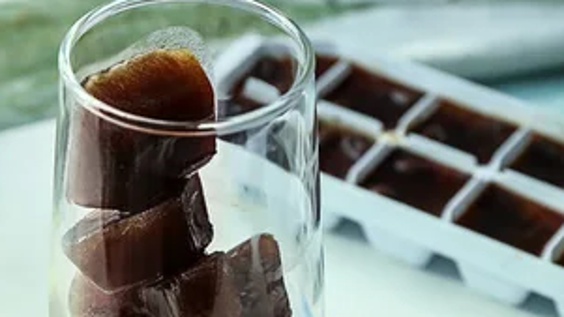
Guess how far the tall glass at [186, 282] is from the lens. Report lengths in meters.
The camera is 0.59 meters from the tall glass at [186, 282].

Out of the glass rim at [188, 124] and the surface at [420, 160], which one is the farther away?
the surface at [420, 160]

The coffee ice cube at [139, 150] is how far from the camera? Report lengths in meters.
Estimated at 0.58 meters.

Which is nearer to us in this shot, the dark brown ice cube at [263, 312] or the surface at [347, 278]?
the dark brown ice cube at [263, 312]

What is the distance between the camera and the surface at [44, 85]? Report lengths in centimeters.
Maybe 83 centimeters.

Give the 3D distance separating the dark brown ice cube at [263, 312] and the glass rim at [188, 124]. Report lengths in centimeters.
roughly 6 centimeters

